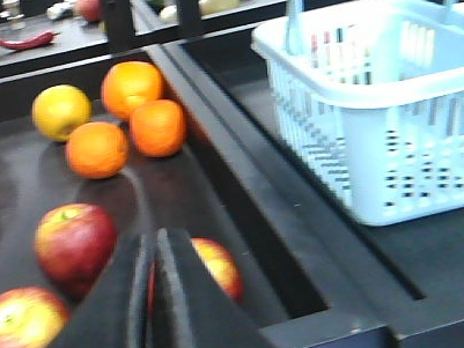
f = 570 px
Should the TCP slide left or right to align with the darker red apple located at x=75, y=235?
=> Left, as far as I can tell.
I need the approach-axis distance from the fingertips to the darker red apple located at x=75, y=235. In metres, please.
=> 0.328 metres along the approach axis.
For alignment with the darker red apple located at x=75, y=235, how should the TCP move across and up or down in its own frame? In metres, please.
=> The gripper should go 0.059 metres to the left and 0.198 metres down.
